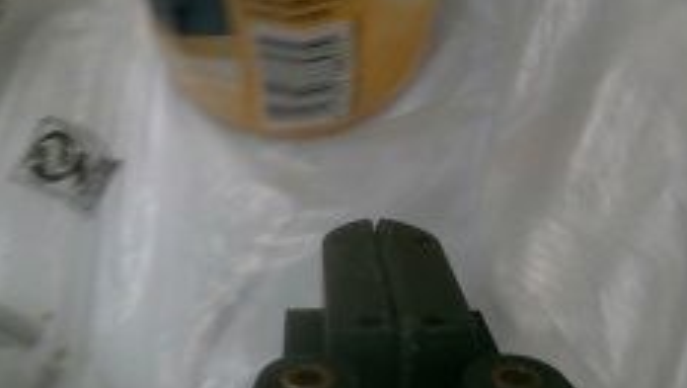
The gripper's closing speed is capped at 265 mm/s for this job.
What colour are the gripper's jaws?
Dark grey or black

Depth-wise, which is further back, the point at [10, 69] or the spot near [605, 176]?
The point at [10, 69]

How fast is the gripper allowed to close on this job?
The gripper may close at up to 265 mm/s.

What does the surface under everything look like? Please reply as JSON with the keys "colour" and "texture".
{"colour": "whitish", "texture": "wrinkled, like plastic sheeting"}

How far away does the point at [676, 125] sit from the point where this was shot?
0.124 m

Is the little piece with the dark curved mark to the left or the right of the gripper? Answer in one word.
Left

